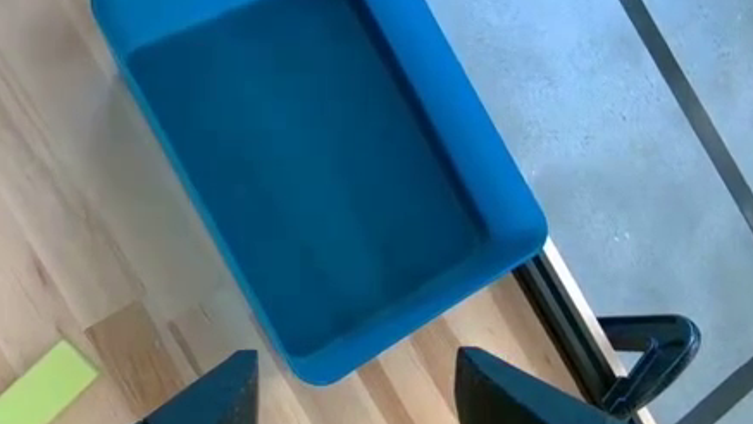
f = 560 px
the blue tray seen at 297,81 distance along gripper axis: 32cm
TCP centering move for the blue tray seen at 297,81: left by 2cm, up by 5cm
